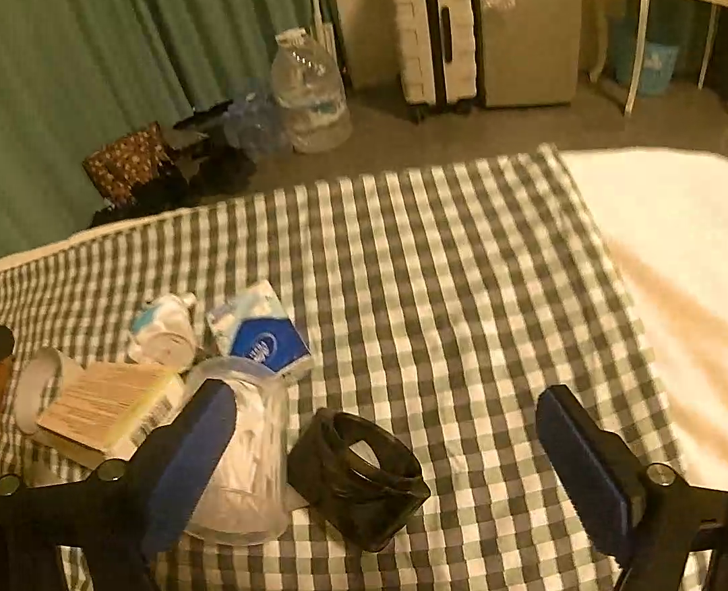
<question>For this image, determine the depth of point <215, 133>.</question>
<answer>1.596 m</answer>
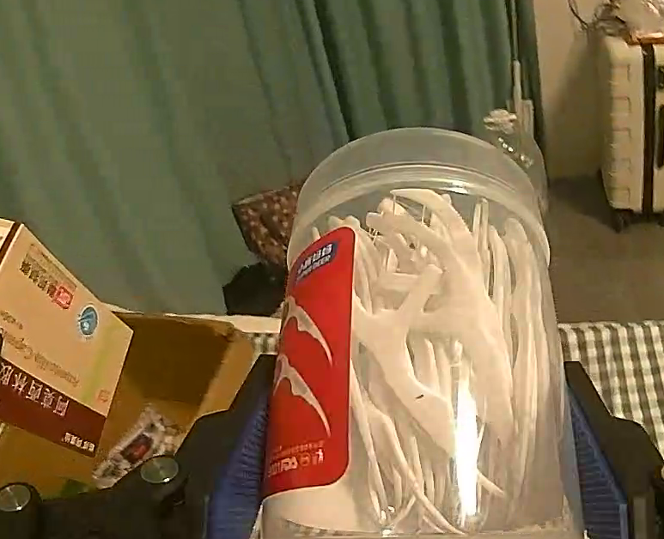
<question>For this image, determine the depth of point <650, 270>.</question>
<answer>1.375 m</answer>
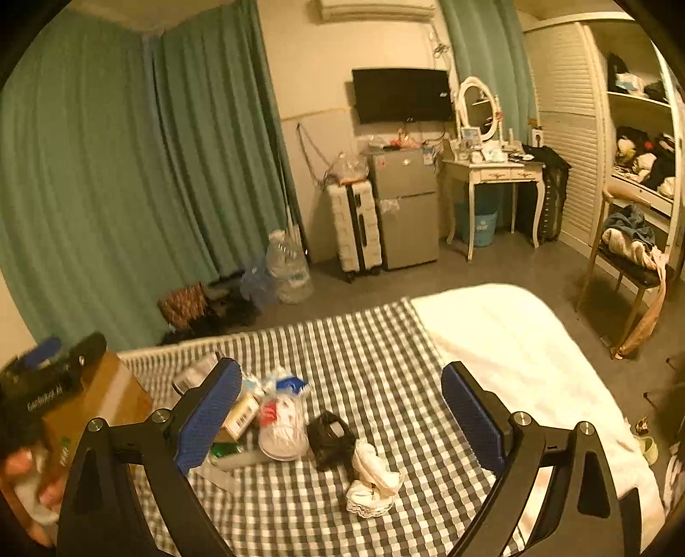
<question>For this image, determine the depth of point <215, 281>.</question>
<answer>2.059 m</answer>
